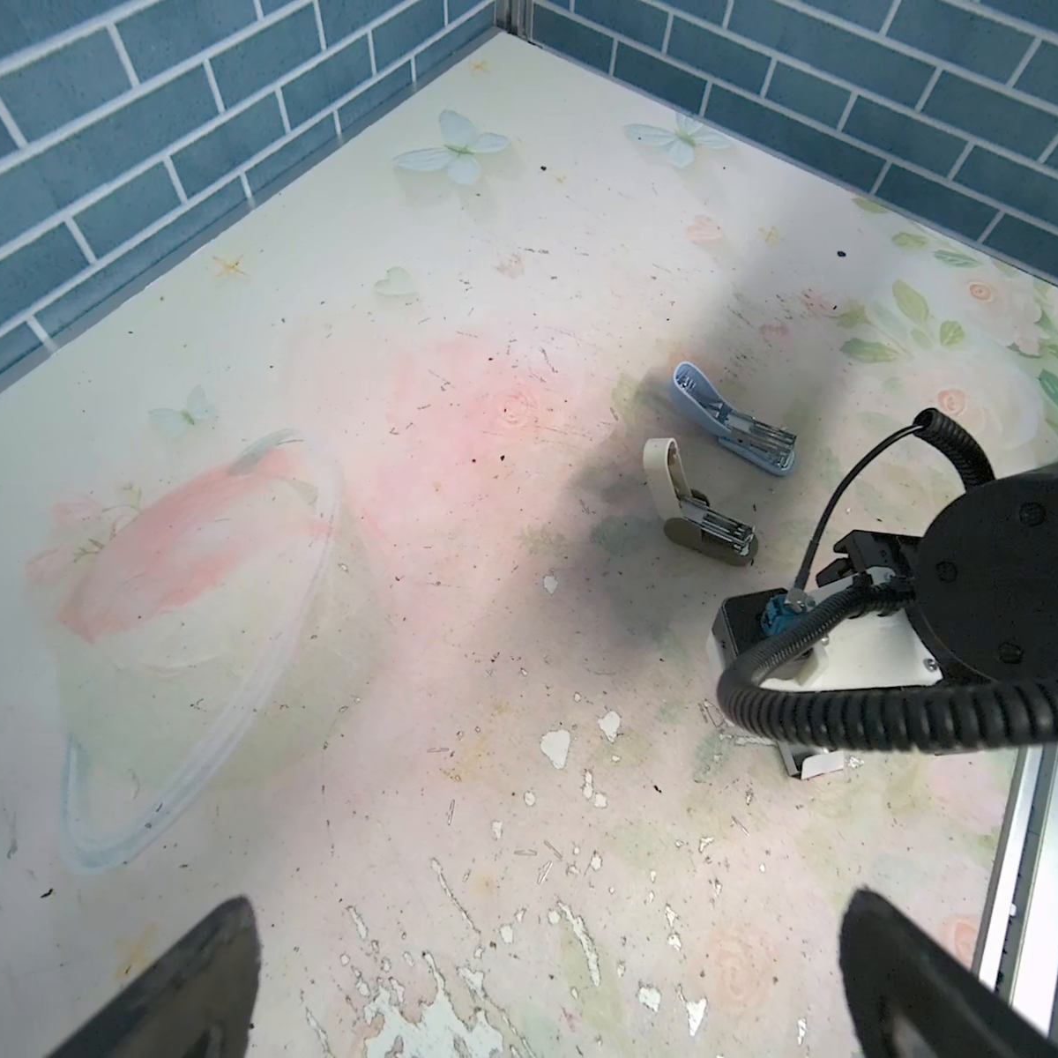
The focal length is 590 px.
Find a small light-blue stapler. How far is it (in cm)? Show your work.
Location: (729, 424)
Edges: (671, 379), (794, 465)
Size in pixels = sqrt((794 - 671)^2 + (465 - 379)^2) = 150 px
Real size ≈ 11.1 cm
Depth = focal length * real size / size in pixels = 590 * 11.1 / 150 = 43.7 cm
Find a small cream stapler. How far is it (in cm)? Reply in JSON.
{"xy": [694, 512], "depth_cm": 40.2}
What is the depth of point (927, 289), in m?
0.56
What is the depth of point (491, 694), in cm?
36.2
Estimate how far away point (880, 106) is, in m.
0.61
